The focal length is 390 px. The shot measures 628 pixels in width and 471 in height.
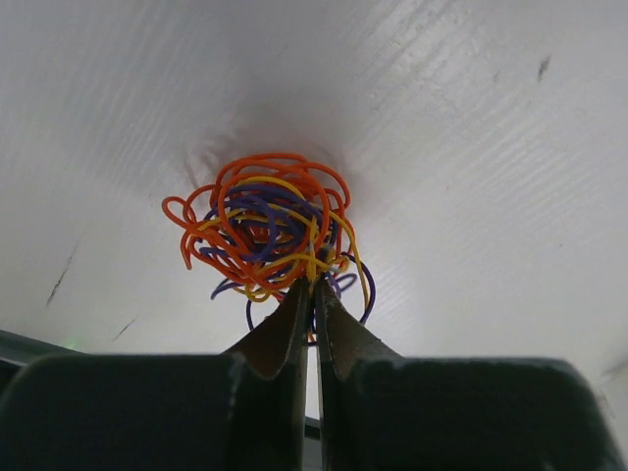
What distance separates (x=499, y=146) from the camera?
0.128 metres

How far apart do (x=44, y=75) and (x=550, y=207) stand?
0.580 feet

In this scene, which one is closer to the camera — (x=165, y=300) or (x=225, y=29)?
(x=225, y=29)

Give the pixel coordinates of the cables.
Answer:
[264,230]

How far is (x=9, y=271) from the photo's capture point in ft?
0.579

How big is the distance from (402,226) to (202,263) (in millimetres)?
89

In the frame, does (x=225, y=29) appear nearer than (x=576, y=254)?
Yes

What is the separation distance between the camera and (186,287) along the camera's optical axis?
0.606ft

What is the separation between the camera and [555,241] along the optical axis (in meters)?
0.162

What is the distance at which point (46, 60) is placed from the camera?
4.22 inches

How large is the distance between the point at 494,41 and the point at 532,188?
0.197 ft

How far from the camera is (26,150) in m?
0.129

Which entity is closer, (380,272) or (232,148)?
(232,148)

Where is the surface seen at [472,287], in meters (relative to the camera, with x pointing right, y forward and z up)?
(0.076, 0.186, -0.022)

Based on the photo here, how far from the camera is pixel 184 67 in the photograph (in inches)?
4.27

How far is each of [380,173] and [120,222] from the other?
10.4 cm

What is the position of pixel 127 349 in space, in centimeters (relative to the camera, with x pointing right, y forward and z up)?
(-11.5, 23.2, -6.6)

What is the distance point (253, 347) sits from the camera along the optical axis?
0.081m
